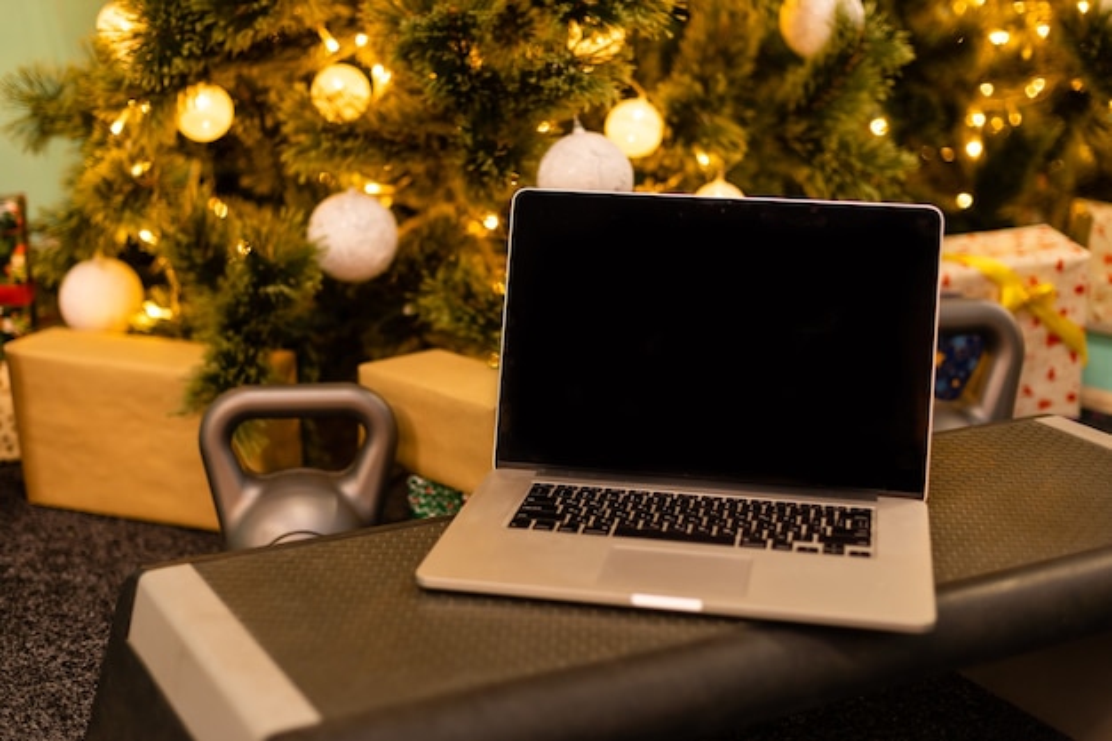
whether the gift ribbon is farther from the viewer than the kettlebell @ x=297, y=486
Answer yes or no. -> yes
The white ball ornament @ x=585, y=164 closer than the laptop @ x=711, y=409? Answer yes or no. -> no
What distance is the wrapped present @ x=1034, y=302 from the camera at? Use metres. Digits only. -> 2.42
I wonder if the spot at pixel x=835, y=118 is further away from the camera than the spot at pixel x=633, y=439. Answer yes or no. -> yes
Of the two, the spot at pixel x=913, y=127 and the laptop keyboard, which one is farther back? -> spot at pixel x=913, y=127
Where along the depth axis is the spot at pixel x=1013, y=288, counting from the camera? Use metres. Digits only. -> 2.37
